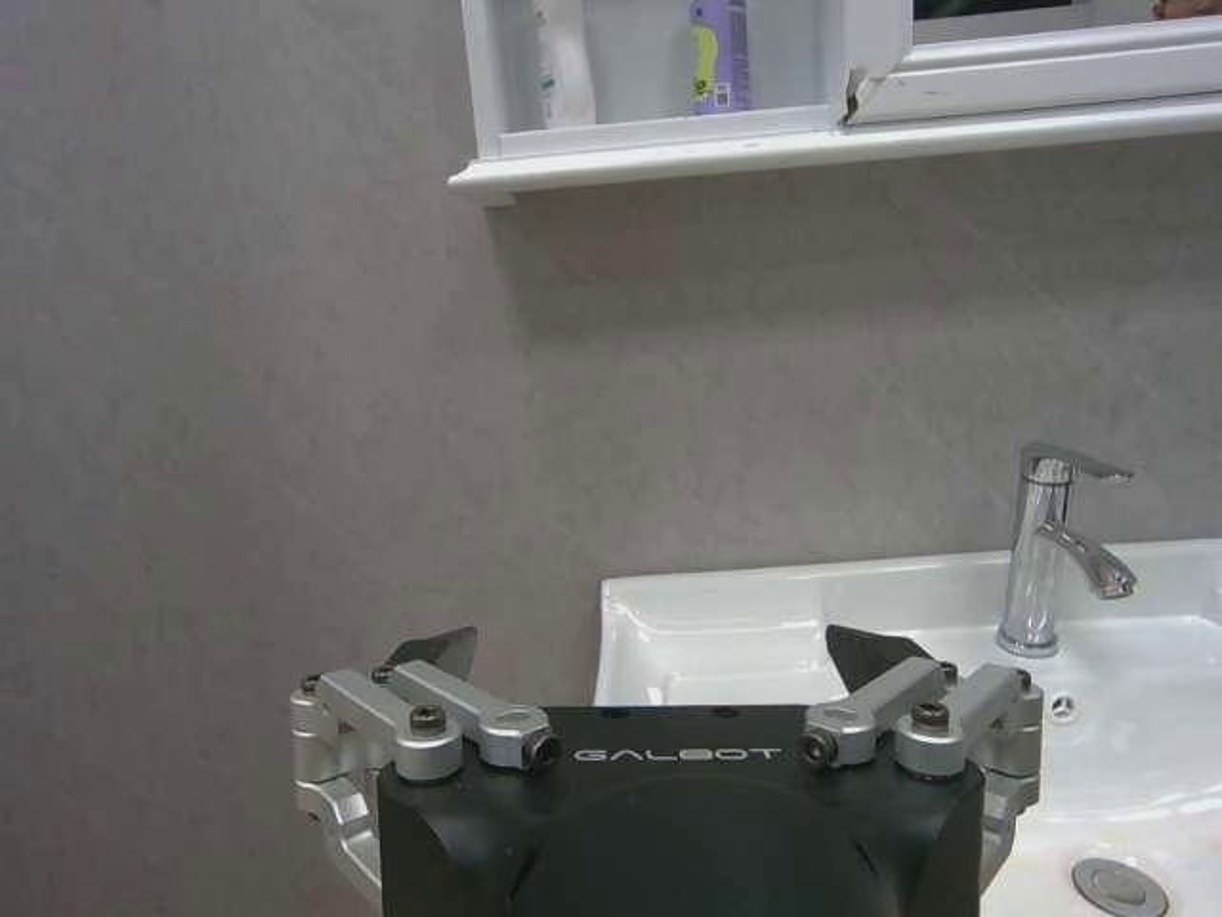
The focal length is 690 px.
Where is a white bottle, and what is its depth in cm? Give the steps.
Pixel: (566, 81)
Edges: (540, 64), (588, 60)
Span in pixels = sqrt((588 - 540)**2 + (64 - 60)**2) = 48 px
True span ~ 3.7 cm
Depth = focal length * true span / span in pixels = 690 * 3.7 / 48 = 53.2 cm
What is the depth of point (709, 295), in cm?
62.2
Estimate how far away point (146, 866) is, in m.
0.80
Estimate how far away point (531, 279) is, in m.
0.62
